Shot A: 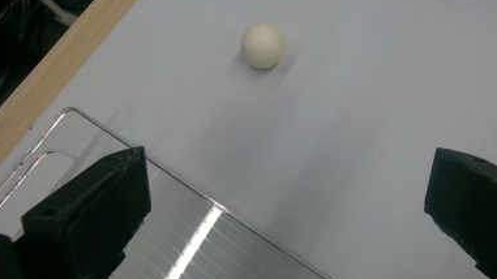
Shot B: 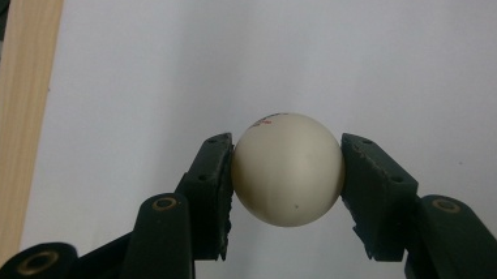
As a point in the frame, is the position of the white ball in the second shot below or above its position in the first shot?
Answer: below
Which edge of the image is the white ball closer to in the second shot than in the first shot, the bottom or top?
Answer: bottom
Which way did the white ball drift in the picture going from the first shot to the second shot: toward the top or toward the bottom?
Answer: toward the bottom
